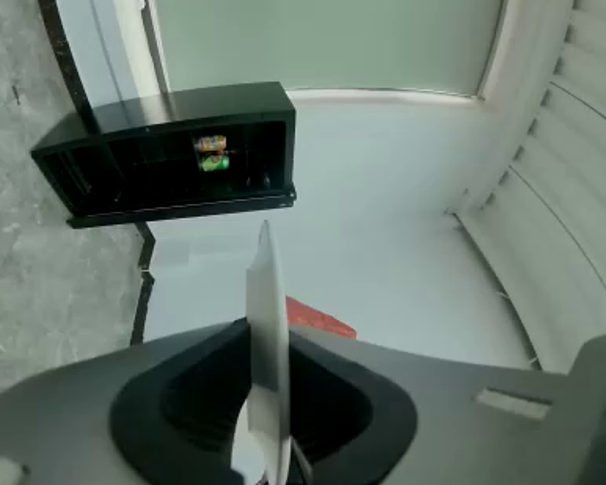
farther item, the point at column 426, row 179 vs the point at column 134, row 218: point at column 426, row 179
the point at column 204, row 281 depth (from camera) (m): 1.61
direct distance the point at column 204, row 281–the point at column 134, row 218 (m): 0.84
the point at column 349, row 49 z distance from camera (m): 1.01
the point at column 462, row 110 depth (m): 1.24
the point at column 321, row 242 distance from lens (m): 1.86
viewer distance to the point at column 379, row 201 (m): 1.75
